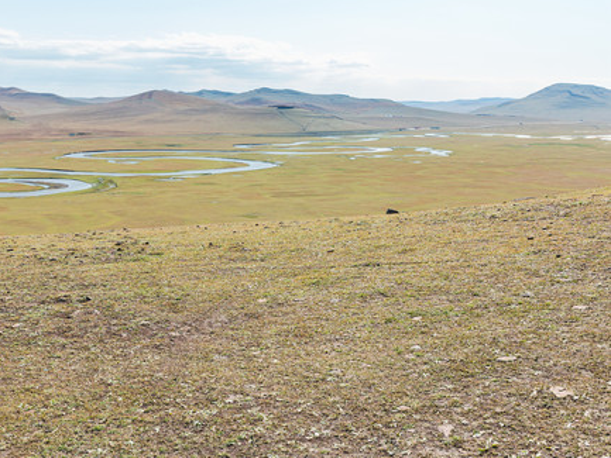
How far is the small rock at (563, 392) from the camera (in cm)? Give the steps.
Edges: (550, 392), (573, 392)
True size ≈ 35.8 cm
Size in the image = 573 - 550 = 23 px
Focal length ≈ 590 px
Depth = focal length · true size / size in the image = 590 · 35.8 / 23 = 918.3 cm
